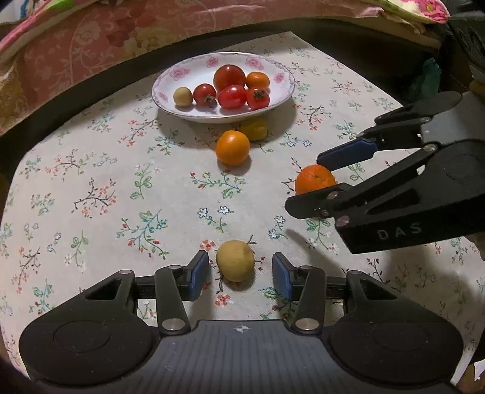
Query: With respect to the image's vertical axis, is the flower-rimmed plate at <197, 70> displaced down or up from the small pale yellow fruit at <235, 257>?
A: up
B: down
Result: A
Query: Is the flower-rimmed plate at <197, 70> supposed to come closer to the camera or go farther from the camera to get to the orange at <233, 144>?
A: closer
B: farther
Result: A
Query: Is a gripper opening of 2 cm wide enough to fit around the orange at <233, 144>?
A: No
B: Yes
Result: A
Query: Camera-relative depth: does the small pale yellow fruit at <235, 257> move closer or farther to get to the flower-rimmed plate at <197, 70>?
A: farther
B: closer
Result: A
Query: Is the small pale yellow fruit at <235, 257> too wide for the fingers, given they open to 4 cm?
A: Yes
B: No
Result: B
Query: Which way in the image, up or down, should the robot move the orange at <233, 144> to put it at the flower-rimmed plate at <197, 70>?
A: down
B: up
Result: B
